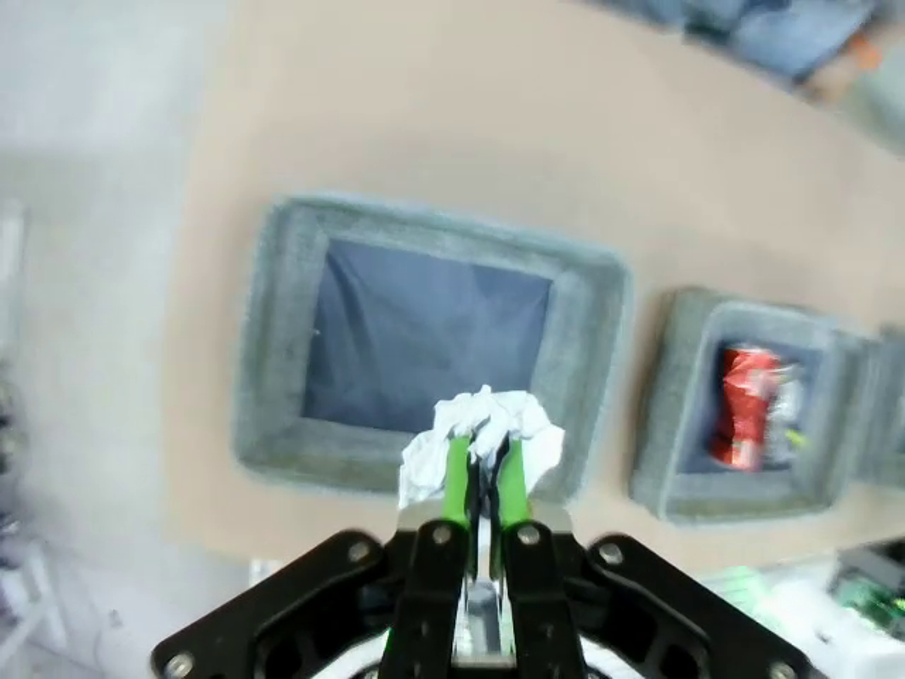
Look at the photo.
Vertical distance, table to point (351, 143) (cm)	0
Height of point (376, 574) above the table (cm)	36
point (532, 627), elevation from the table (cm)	38
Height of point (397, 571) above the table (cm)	35
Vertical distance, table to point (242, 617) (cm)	37
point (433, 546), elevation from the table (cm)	36
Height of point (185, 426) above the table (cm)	0
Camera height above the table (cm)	45
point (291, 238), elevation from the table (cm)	2
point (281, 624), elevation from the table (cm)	37
